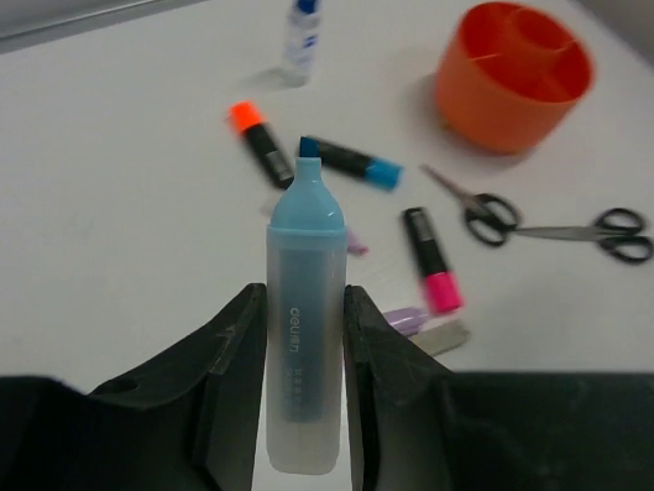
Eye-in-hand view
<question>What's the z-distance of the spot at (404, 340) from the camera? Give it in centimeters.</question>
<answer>The camera is 9.8 centimeters from the spot at (404, 340).</answer>
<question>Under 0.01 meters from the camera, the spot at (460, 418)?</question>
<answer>No</answer>
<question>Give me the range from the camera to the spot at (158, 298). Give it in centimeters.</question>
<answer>It's 39.1 centimeters away.</answer>
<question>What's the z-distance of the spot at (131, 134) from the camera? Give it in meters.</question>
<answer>0.461 meters from the camera.</answer>
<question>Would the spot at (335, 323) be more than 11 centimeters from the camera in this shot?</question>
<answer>Yes</answer>
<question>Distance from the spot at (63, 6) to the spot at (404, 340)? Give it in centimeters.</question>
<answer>About 63.0 centimeters.</answer>
